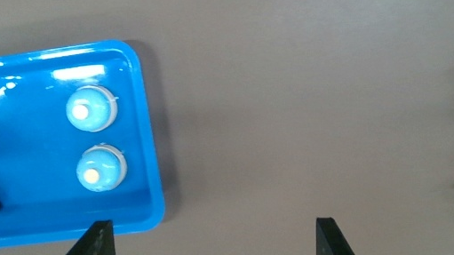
Horizontally in the image, which side of the gripper is the bells on?
A. right
B. left
Answer:
B. left
The tray seen at column 31, row 152 to the left of the fingertips?
A. Yes
B. No
Answer:
A. Yes
